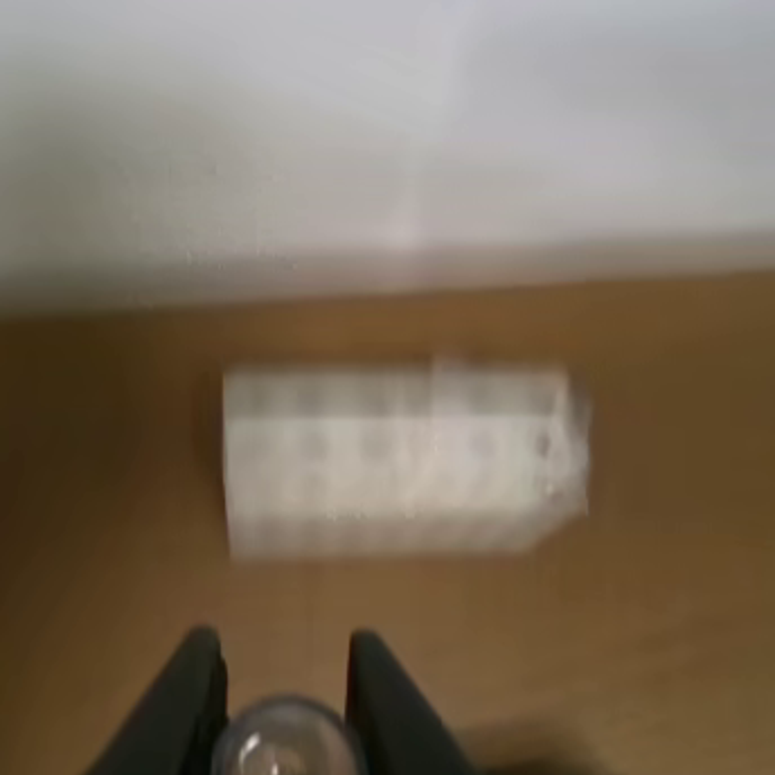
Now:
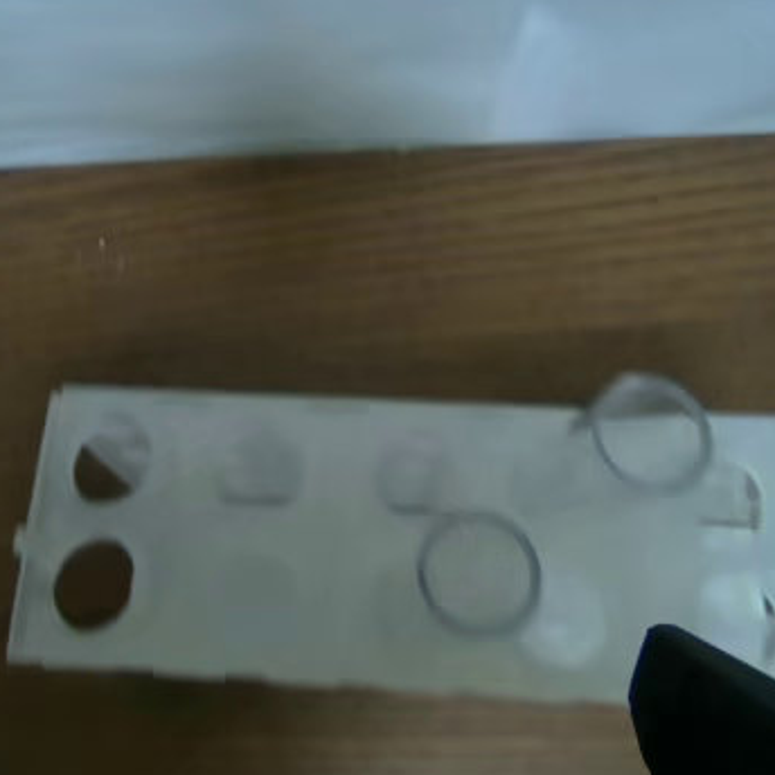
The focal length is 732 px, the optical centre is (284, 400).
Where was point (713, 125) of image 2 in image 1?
[497, 286]
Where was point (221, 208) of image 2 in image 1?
[244, 335]
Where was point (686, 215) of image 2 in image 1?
[487, 333]
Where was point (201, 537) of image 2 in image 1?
[291, 483]
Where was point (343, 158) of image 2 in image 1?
[308, 306]
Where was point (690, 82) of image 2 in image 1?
[482, 269]
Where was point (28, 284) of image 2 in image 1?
[139, 380]
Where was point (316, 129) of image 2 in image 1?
[294, 292]
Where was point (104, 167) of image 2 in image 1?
[174, 312]
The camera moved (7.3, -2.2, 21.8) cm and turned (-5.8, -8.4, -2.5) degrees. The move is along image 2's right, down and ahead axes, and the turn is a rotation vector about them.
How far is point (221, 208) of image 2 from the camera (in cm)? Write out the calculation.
In image 1: (244, 335)
Lens distortion: small
With the camera's turn undone = (244, 335) rotated by (5.8, 8.4, 2.5) degrees = (356, 260)
Shift in x = 356 - 221 = 135 px
Pixels from centre = 356 - 284 = 72 px
Depth = (focal length * move right - pixels from centre * move ahead) / shift = (732 * 7.3 - 72 * 21.8) / 135 = (5343.6 - 1569.6) / 135 = 3774 / 135 = 28.0 cm
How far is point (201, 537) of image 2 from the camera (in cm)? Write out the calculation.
In image 1: (291, 483)
Lens distortion: small
With the camera's turn undone = (291, 483) rotated by (5.8, 8.4, 2.5) degrees = (397, 412)
Shift in x = 397 - 201 = 196 px
Pixels from centre = 397 - 284 = 113 px
Depth = (focal length * move right - pixels from centre * move ahead) / shift = (732 * 7.3 - 113 * 21.8) / 196 = (5343.6 - 2463.4) / 196 = 2880.2 / 196 = 14.7 cm
